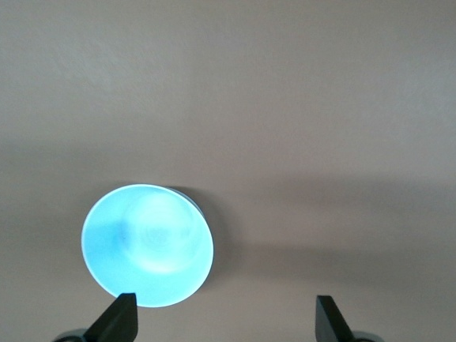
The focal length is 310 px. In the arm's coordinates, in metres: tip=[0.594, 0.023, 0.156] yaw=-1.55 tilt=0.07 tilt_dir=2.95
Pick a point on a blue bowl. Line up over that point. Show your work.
Blue bowl: pixel (148, 248)
Spot straight below the gripper: (239, 220)
Gap right in the picture ≈ -0.097 m
Gap up in the picture ≈ -0.029 m
Picture right, in the arm's axes = (cos(yaw), sin(yaw)) = (cos(-1.55), sin(-1.55)) = (0.021, -1.000)
Picture up, in the arm's axes = (-sin(yaw), cos(yaw)) = (1.000, 0.021)
Move = gap right × picture right + gap up × picture up = -0.097 × (0.021, -1.000) + (-0.029) × (1.000, 0.021) = (-0.031, 0.096) m
New position = tip + move = (0.594, 0.023) + (-0.031, 0.096) = (0.563, 0.119) m
Distance to move = √((-0.031)² + 0.096²) = 0.101 m
Lined up already (within 0.02 m)? 0.101 ≥ 0.02, so no
